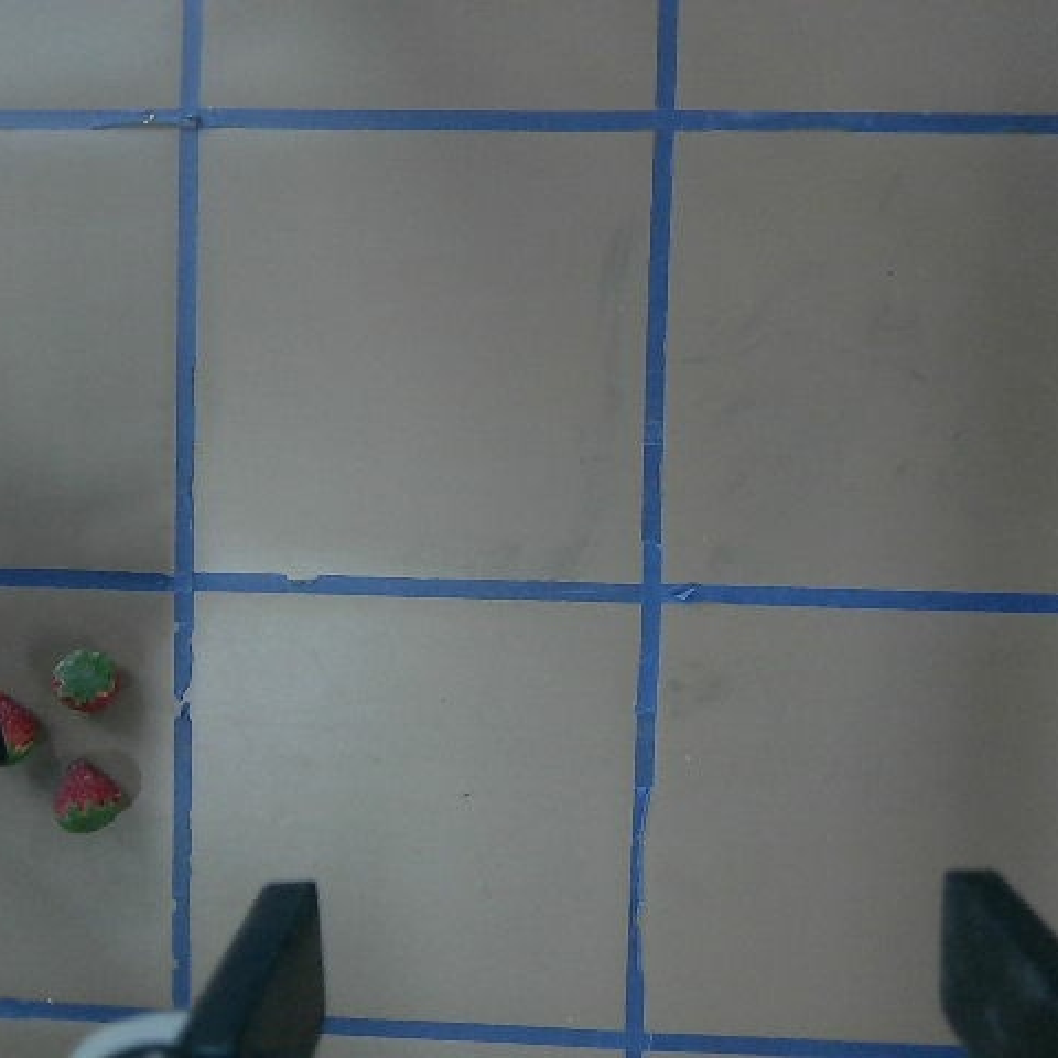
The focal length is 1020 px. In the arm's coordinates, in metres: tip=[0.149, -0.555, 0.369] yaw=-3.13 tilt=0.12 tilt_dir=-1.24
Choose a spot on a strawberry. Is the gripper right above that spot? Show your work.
Strawberry: at (91, 799)
Spot straight below the gripper: (606, 647)
Gap right in the picture ~ -0.265 m
Gap up in the picture ~ -0.071 m
Picture right, in the arm's axes = (cos(yaw), sin(yaw)) = (cos(-3.13), sin(-3.13)) = (-1.000, -0.012)
Picture up, in the arm's axes = (-sin(yaw), cos(yaw)) = (0.012, -1.000)
Move = gap right * picture right + gap up * picture up = -0.265 * (-1.000, -0.012) + (-0.071) * (0.012, -1.000) = (0.264, 0.074) m
Goal = tip + move = (0.149, -0.555) + (0.264, 0.074) = (0.413, -0.481) m
Distance to move = sqrt(0.264**2 + 0.074**2) = 0.274 m
Lined up (within 0.02 m)? 0.274 >= 0.02, so no
